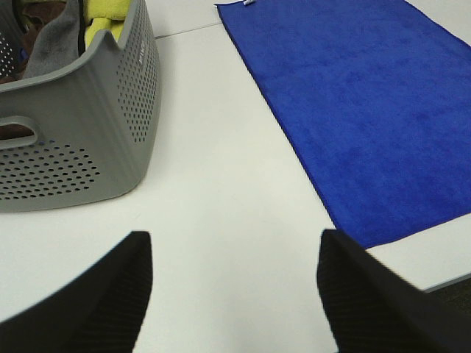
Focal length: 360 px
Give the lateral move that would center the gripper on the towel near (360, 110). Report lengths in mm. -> 184 mm right
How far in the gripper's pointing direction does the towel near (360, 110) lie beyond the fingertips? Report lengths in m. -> 0.40 m
